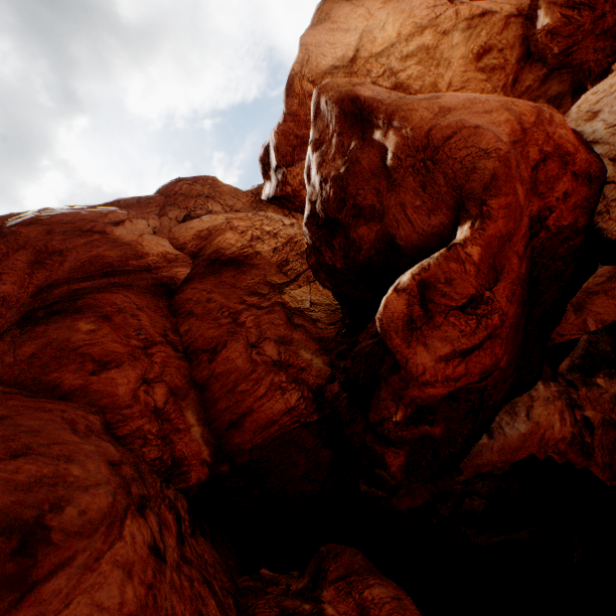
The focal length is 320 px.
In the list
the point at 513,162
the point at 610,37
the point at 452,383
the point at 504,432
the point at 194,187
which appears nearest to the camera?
the point at 513,162

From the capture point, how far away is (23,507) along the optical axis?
7362 millimetres

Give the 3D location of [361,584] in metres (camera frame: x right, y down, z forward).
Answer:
(1.84, 9.40, 10.95)

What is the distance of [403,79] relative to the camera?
20124 mm

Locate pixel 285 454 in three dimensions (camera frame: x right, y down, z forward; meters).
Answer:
(-0.99, 6.42, 14.15)

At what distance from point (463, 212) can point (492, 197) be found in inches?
29.3

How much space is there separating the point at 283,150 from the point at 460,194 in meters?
21.1

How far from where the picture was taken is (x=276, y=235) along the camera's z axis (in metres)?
20.1

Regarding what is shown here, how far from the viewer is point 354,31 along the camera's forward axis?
2060 centimetres

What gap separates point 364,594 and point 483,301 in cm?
1032

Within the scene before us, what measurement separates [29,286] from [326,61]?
21866 millimetres

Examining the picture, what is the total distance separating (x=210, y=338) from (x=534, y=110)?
14242 millimetres

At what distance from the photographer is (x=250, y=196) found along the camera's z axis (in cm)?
2942

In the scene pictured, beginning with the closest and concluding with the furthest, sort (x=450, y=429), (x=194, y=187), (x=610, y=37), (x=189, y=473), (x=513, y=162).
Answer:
(x=513, y=162) < (x=450, y=429) < (x=189, y=473) < (x=610, y=37) < (x=194, y=187)

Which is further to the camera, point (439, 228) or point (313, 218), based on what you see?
point (313, 218)

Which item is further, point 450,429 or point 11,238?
point 11,238

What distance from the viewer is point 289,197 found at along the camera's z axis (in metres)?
27.9

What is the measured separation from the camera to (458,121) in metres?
7.57

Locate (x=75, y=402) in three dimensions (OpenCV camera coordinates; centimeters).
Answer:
(-868, 352, 1215)

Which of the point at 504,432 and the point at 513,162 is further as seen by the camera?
the point at 504,432

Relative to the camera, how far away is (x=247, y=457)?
14.6 meters

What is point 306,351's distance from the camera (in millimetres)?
15690

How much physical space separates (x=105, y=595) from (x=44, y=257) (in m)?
15.6
